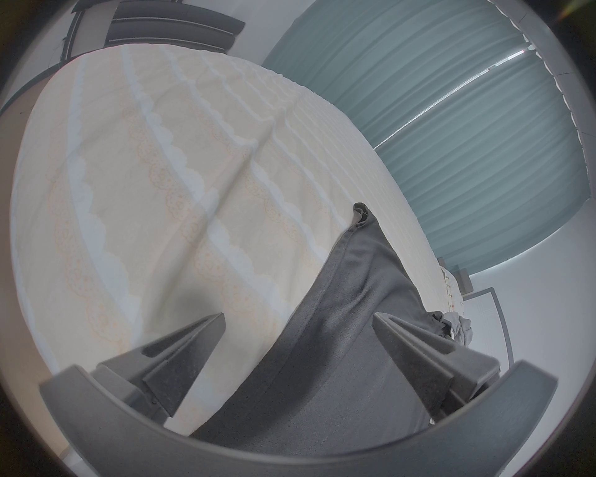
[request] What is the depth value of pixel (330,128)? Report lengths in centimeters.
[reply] 43.0 centimeters
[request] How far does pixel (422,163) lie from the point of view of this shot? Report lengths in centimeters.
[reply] 110.7 centimeters
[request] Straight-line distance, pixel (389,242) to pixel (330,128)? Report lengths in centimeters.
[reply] 37.4 centimeters
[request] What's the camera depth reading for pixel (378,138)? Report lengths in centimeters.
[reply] 122.0 centimeters
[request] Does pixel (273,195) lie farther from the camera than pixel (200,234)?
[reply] Yes
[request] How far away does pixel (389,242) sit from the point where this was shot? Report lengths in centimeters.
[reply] 32.9 centimeters
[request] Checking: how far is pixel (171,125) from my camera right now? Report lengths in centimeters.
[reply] 10.7 centimeters
